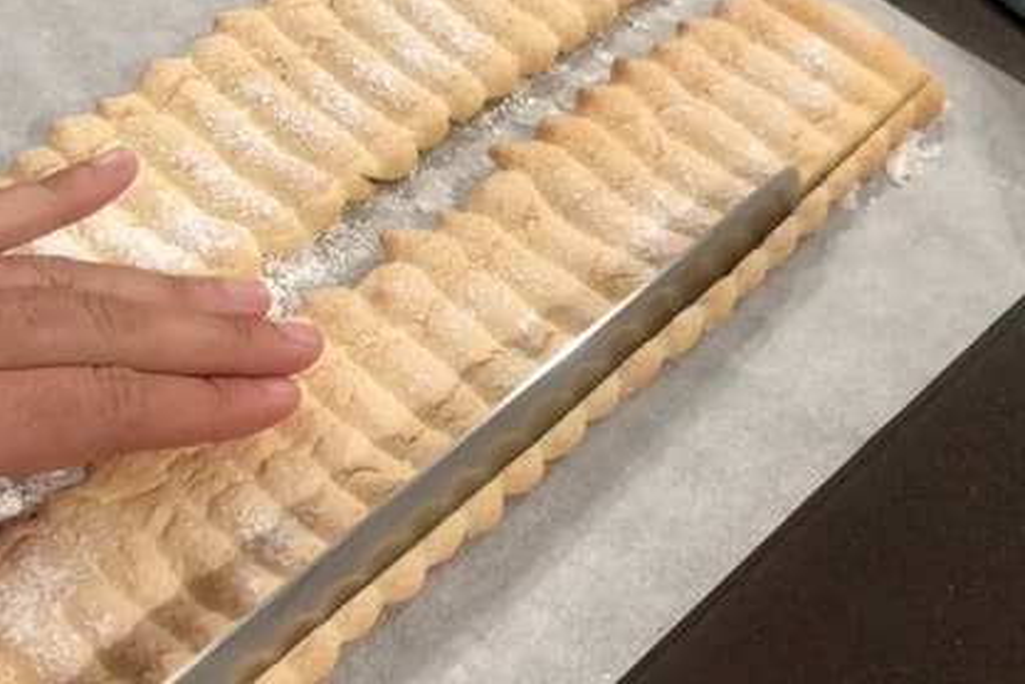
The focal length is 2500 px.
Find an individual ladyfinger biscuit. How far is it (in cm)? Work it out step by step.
Location: (253, 151)
Opposite edges: (104, 100), (339, 213)
Size in pixels = sqrt((339 - 104)^2 + (213 - 100)^2) = 261 px
Physical size: about 6.3 cm
Depth = focal length * physical size / size in pixels = 2500 * 6.3 / 261 = 60.3 cm
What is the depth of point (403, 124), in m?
0.61
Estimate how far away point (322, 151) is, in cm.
60.4
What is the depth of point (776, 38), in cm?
63.1
